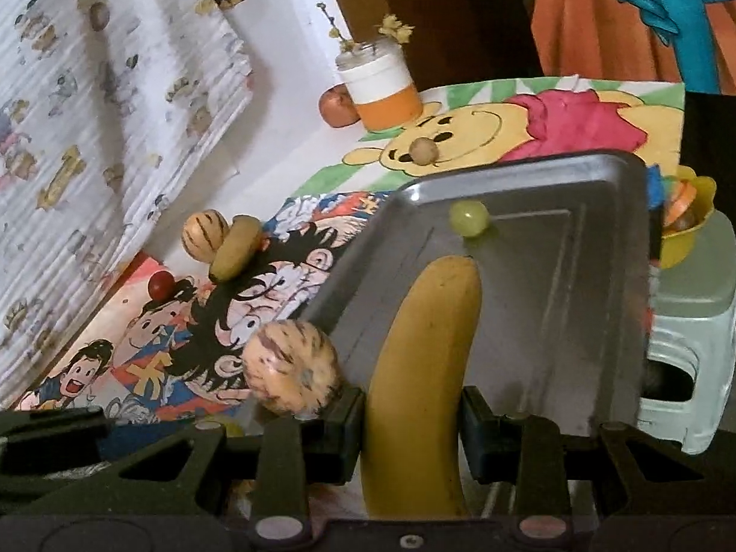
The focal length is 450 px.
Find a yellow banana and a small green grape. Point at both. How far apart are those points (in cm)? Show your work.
Yellow banana: pixel (425, 357), depth: about 14.0 cm
Small green grape: pixel (469, 218), depth: about 28.8 cm
Difference in the image plane: about 7.4 cm
Depth difference = 28.8 - 14.0 = 14.8 cm
Straight-line distance = sqrt(difference in the image plane^2 + depth difference^2) = sqrt(7.4^2 + 14.8^2) = 16.5 cm
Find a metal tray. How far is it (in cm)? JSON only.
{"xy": [558, 266], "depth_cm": 24.6}
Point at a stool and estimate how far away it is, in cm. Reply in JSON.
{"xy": [696, 333], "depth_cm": 53.3}
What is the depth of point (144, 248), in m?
0.464
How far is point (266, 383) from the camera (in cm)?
21.0
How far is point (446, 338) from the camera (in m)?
0.145
